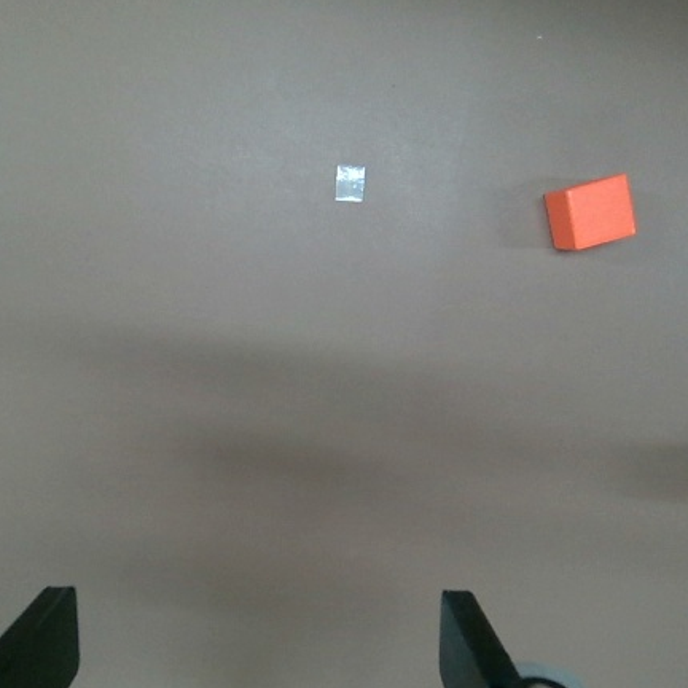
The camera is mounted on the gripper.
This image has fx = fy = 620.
Teleop check — nudging the hand 20 in forward, would it still be short of the red block at (590, 212)? (yes/no)

No

I need to point straight at the red block at (590, 212). How much left/right, how much up/down? Reply in plain English.

10 in right and 6 in up should do it.

Teleop check: in the wrist view, should I jog up or down to line up with the small pale scrap at (349, 175), and how far? Reply in plain English.

8 in up in the tool frame.

What is the projected distance from the fingertips to the small pale scrap at (349, 175) along the approach direction? Reply in plain English.

Roughly 15 in.

Check: the small pale scrap at (349, 175) lies to the left of the end effector? (yes/no)

No

